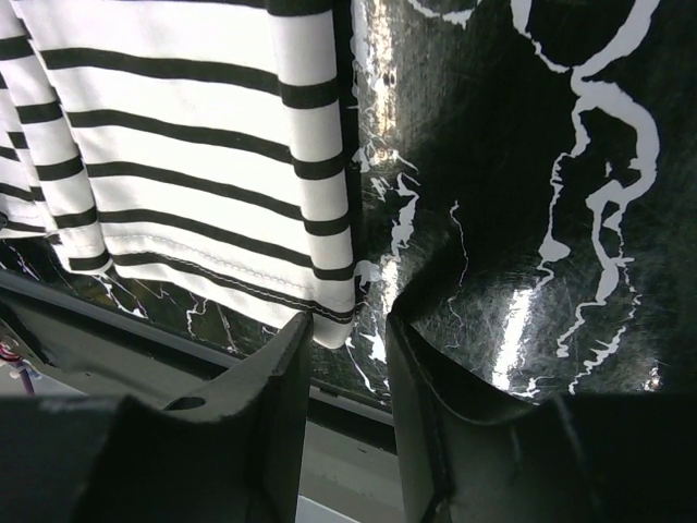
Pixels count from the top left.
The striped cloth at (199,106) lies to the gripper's left.
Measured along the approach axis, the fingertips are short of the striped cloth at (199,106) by 3.0cm.
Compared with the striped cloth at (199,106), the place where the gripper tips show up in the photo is lower.
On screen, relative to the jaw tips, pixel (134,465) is lower.
